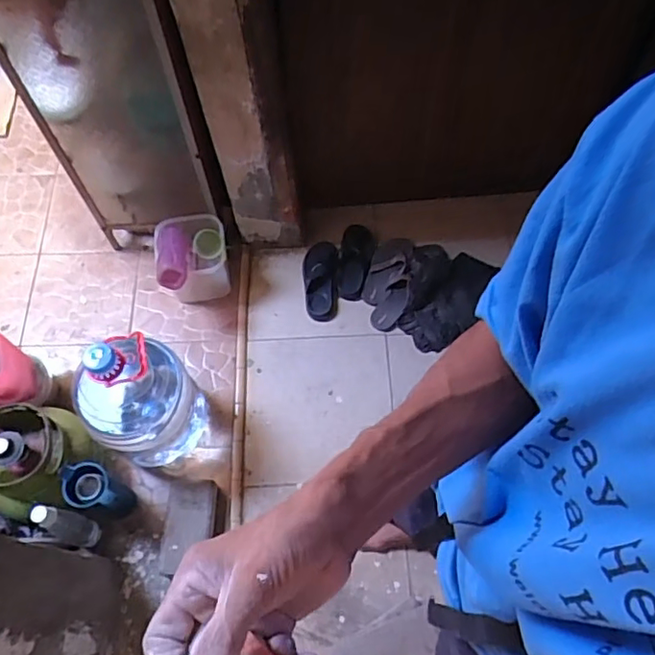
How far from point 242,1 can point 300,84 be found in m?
0.204

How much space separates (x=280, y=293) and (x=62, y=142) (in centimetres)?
67.4

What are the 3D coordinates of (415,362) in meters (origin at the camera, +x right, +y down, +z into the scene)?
(0.242, 0.097, 1.601)

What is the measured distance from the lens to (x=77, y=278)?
173.4cm

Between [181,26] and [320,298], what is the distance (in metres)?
0.780

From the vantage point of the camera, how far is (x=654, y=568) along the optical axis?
252 mm

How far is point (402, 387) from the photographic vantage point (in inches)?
61.57

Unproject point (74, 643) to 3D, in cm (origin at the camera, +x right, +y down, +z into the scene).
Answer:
(-47.7, 59.6, 109.6)

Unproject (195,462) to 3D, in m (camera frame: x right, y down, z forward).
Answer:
(-0.336, 0.343, 1.479)

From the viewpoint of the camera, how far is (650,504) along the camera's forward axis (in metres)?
0.264

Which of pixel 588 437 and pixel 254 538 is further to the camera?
pixel 254 538

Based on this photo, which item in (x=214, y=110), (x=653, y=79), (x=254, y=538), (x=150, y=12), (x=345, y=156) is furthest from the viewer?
(x=345, y=156)

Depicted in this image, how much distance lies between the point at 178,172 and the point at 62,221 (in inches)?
23.00

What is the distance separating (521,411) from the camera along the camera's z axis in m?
0.424

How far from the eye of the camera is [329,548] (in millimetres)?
342

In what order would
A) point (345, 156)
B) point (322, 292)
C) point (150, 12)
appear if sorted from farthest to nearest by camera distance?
point (322, 292), point (345, 156), point (150, 12)

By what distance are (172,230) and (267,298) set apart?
324 mm

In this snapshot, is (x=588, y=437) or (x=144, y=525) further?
(x=144, y=525)

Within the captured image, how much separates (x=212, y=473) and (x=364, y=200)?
0.880 m

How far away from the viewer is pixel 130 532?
4.620 feet

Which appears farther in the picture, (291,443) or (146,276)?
(146,276)

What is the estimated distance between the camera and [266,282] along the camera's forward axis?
1.720 metres

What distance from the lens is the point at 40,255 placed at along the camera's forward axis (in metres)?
1.791
